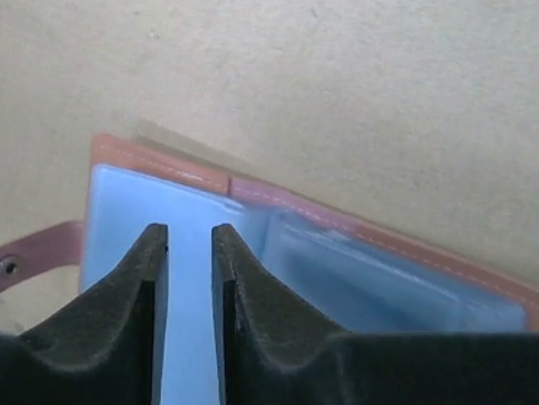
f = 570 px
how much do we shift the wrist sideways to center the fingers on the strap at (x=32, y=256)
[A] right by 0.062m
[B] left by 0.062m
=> B
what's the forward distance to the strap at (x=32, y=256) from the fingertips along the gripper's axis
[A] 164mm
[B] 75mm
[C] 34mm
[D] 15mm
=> C
